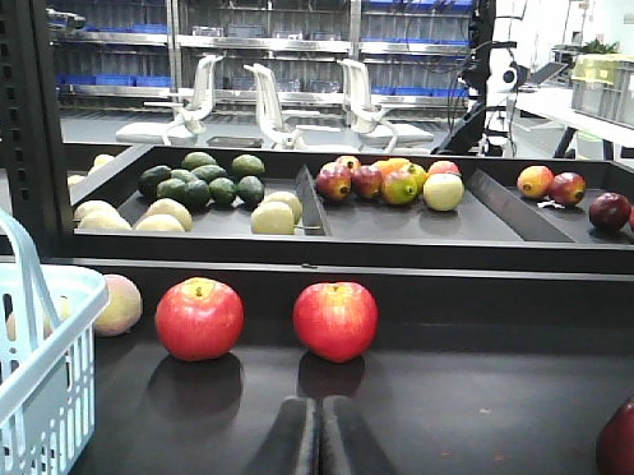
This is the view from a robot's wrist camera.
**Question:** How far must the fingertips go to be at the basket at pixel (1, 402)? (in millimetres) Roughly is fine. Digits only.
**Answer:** 308

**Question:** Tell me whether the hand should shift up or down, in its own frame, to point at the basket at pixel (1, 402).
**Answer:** down

